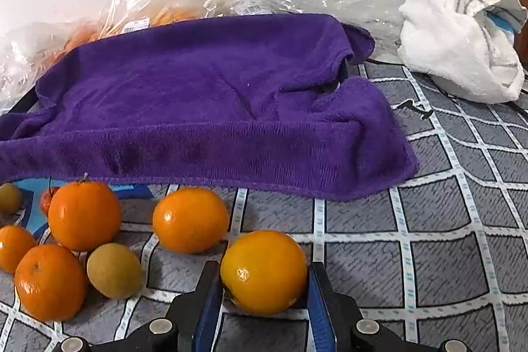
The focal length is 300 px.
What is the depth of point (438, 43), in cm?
19.8
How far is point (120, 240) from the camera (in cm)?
15.2
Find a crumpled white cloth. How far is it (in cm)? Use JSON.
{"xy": [461, 34], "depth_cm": 17.8}
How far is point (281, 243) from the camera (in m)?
0.109
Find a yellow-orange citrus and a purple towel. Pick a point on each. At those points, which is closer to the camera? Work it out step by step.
Yellow-orange citrus: pixel (264, 271), depth: about 10.0 cm
Purple towel: pixel (205, 97), depth: about 22.8 cm
Compare the depths: 10.0 < 22.8
Closer: yellow-orange citrus
